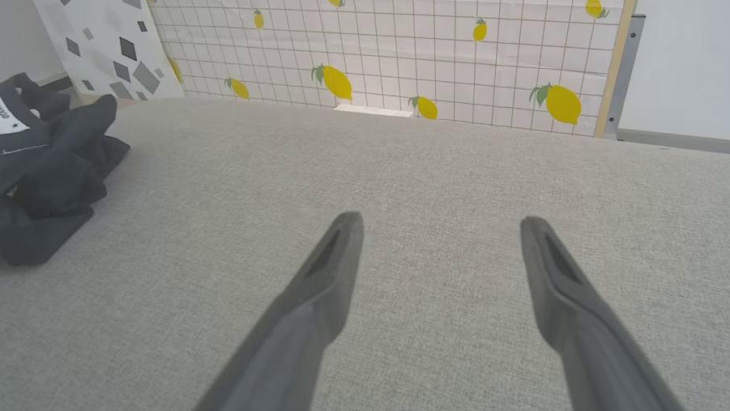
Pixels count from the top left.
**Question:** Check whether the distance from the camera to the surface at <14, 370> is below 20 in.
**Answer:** Yes.

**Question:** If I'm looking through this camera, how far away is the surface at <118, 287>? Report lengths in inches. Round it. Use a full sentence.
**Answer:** The depth of the surface at <118, 287> is 12 in.

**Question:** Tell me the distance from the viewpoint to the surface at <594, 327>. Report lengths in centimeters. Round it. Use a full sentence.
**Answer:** The surface at <594, 327> lies at roughly 7 cm from the camera.

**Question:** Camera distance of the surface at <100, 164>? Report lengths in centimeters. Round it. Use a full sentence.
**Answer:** The surface at <100, 164> appears at a camera distance of 41 cm.

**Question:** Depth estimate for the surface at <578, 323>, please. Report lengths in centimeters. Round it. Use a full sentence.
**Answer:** The surface at <578, 323> lies at roughly 7 cm from the camera.

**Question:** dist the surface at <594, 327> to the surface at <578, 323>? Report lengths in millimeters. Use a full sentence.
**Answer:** The vector from the surface at <594, 327> to the surface at <578, 323> has a length of 3 mm.

